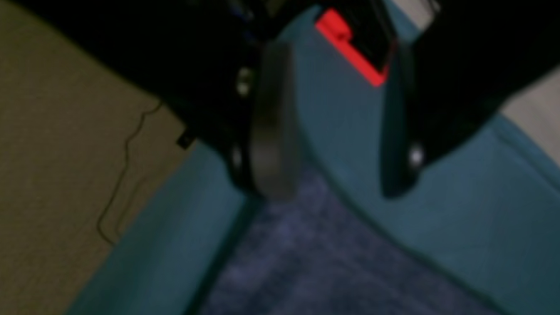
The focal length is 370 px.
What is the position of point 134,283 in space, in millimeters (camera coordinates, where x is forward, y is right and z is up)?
(143, -49, -43)

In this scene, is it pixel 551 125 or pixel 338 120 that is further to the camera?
pixel 551 125

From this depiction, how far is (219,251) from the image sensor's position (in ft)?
0.52

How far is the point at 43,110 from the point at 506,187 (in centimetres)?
93.1

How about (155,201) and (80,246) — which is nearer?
(155,201)

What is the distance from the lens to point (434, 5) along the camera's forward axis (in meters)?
0.32

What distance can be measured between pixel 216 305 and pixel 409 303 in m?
0.10

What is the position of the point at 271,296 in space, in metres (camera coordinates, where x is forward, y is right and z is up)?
(0.157, -0.004, -0.057)

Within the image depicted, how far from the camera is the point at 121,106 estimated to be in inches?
38.10

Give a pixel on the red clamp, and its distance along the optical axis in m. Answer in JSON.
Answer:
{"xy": [348, 38], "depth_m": 0.237}

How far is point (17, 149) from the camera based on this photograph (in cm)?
85.9

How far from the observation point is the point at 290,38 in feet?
0.74

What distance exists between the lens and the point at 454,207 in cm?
24.1

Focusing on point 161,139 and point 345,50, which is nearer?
point 345,50

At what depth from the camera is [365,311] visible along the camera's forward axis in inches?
7.02

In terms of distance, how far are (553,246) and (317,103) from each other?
234 mm

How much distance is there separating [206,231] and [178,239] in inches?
0.41

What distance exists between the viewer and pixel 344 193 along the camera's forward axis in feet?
0.65
